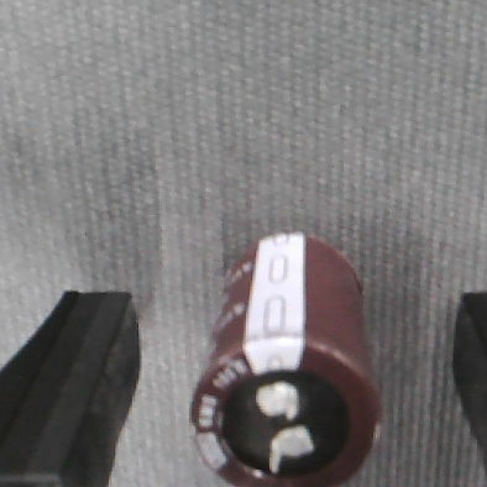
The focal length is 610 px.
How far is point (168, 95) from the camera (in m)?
0.12
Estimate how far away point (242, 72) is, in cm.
11.5
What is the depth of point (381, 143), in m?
0.12
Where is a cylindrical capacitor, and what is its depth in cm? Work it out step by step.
Pixel: (287, 397)
Endpoints: (209, 360), (368, 360)
Size in pixels = 368 - 209 = 159 px
Actual size ≈ 2.4 cm
Distance from the camera = focal length * actual size / size in pixels = 610 * 2.4 / 159 = 9.2 cm
